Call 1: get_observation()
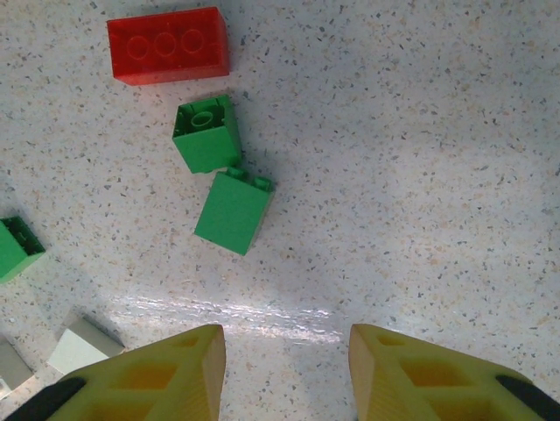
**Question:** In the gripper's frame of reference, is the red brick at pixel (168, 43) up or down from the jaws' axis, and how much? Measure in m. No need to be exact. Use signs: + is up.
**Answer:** +0.07

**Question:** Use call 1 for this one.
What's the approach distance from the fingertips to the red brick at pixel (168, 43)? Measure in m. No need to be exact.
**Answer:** 0.14

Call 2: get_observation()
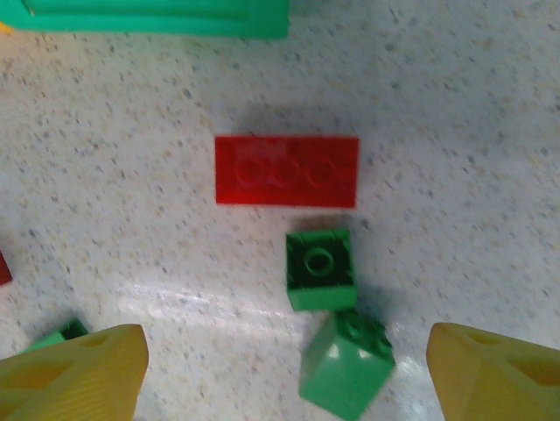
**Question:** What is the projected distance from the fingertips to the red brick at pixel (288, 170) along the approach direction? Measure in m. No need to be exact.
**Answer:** 0.08

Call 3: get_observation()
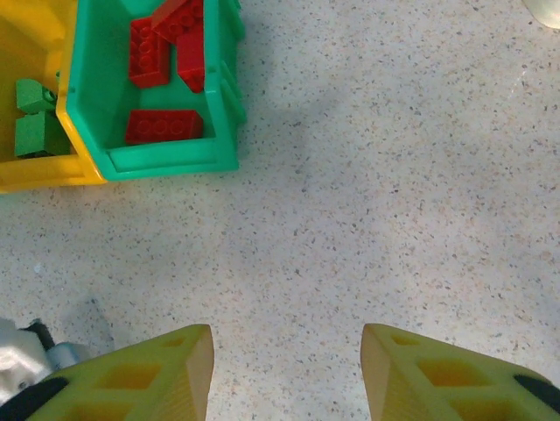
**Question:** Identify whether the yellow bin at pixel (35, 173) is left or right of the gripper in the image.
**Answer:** left

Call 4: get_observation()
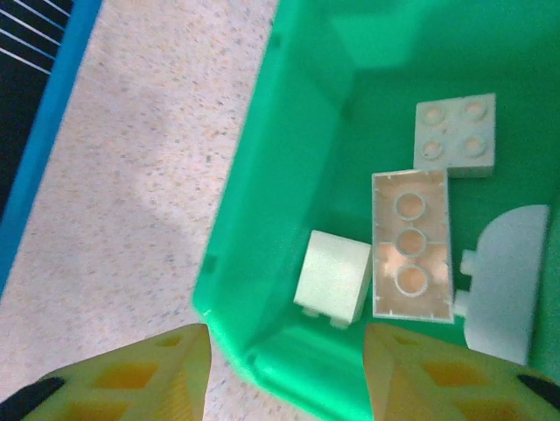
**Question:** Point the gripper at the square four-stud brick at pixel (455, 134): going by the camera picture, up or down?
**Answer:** up

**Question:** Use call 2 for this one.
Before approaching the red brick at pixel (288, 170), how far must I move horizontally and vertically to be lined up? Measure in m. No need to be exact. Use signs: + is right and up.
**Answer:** +0.00, +0.02

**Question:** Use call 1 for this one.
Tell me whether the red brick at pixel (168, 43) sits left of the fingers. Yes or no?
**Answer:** Yes.

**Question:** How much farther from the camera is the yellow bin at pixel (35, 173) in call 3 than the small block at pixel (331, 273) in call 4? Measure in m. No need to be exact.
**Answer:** 0.14

